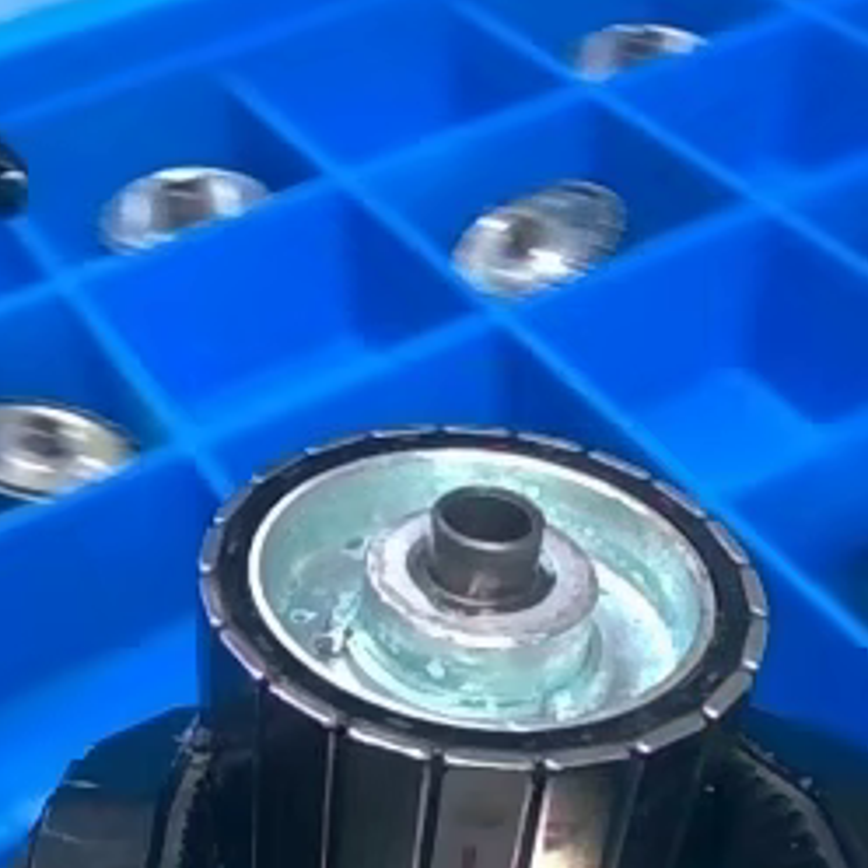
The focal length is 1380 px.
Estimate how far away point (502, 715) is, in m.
0.082
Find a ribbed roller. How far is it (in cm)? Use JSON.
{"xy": [484, 642], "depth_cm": 8.5}
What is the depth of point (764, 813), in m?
0.083
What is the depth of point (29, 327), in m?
0.220
